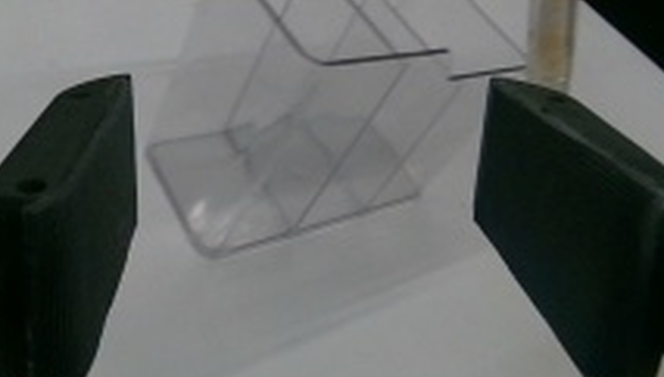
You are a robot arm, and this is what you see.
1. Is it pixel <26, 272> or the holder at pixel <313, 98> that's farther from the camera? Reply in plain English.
Farther: the holder at pixel <313, 98>
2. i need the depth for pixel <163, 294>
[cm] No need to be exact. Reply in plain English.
I'd estimate 24 cm.
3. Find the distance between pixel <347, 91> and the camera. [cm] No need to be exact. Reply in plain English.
I'd estimate 21 cm.
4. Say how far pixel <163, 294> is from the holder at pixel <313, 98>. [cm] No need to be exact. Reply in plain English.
Around 9 cm, point to point.
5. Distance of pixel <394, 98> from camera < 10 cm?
no
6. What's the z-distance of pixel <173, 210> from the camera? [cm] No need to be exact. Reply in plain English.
About 26 cm.
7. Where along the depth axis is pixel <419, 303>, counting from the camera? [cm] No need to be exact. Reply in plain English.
I'd say 29 cm.
